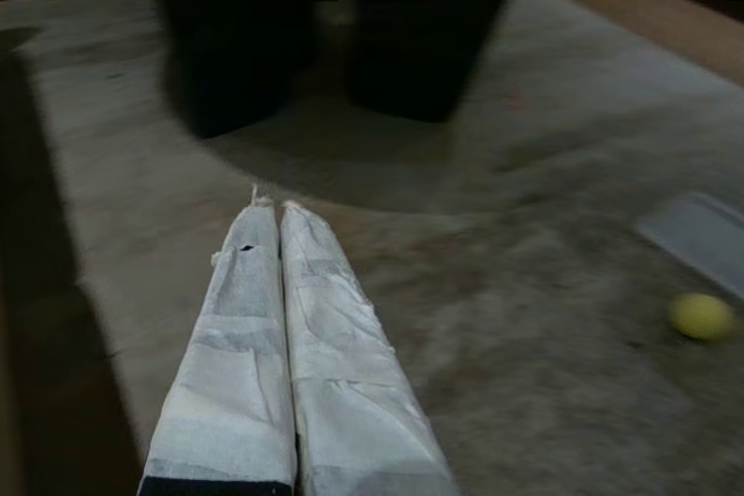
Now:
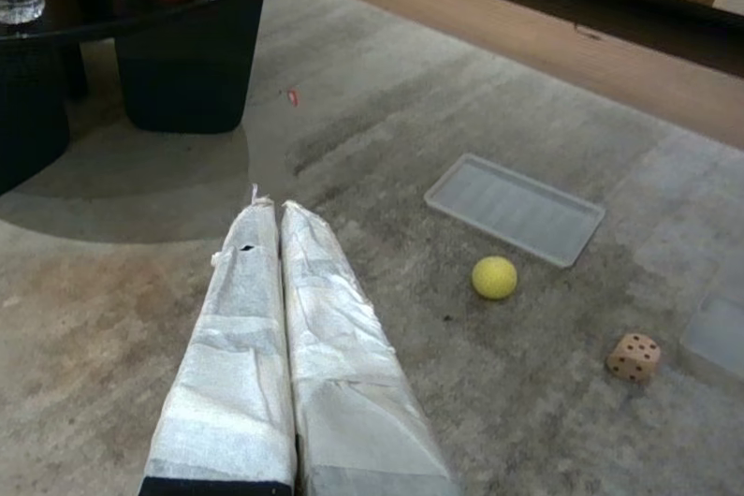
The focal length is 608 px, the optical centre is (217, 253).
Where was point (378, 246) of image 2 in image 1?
[572, 259]
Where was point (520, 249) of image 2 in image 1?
[741, 299]
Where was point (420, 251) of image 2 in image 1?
[618, 273]
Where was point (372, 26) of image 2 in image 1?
[615, 48]
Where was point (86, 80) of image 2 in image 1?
[311, 51]
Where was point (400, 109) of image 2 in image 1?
[628, 135]
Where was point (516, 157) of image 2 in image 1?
out of view
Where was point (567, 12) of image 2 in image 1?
out of view
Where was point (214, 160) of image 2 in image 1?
[419, 145]
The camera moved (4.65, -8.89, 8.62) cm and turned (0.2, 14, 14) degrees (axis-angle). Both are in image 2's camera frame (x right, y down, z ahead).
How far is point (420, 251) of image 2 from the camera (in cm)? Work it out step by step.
Match in image 1: (618, 273)
Lens distortion: small
With the camera's turn undone = (618, 273) rotated by (-0.2, -14, -14) degrees = (427, 203)
Disparity in y = 203 - 251 = -48 px
Pixels from centre = 203 - 253 = -50 px
Depth = (focal length · move down - pixels from centre · move ahead) / disparity = (608 · (-8.89) - (-50) · 8.62) / (-48) = (-5405.12 - (-431)) / (-48) = -4974.12 / (-48) = 103.6 cm
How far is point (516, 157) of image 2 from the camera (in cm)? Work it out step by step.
Match in image 1: out of view, so can't triangulate
Depth ≈ 120.8 cm
